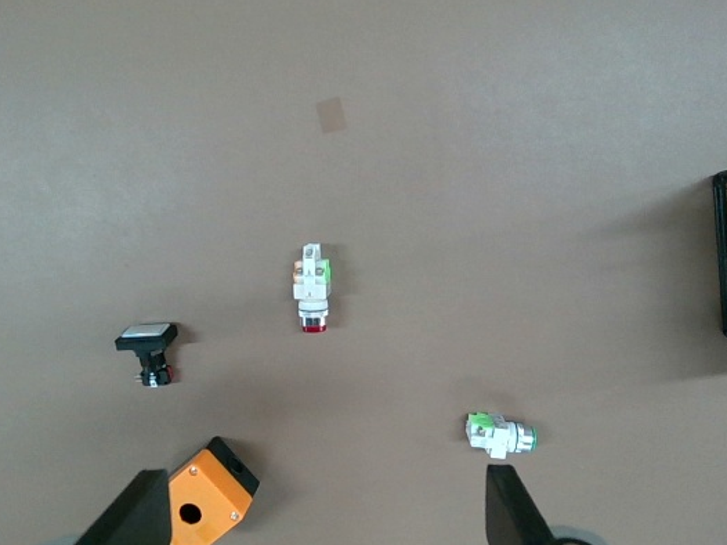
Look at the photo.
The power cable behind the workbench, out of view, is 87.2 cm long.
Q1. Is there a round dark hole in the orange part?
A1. Yes, the orange part has a round dark hole in it.

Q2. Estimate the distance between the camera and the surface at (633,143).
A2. 490 mm.

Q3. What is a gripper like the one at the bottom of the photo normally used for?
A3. It is used for grasping and holding objects.

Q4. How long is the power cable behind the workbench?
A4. 87.2 cm

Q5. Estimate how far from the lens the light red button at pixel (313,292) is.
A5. 489 mm.

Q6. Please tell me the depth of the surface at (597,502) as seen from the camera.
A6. 542 mm.

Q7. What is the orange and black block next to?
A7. It is next to the dark gripper finger at the lower left.

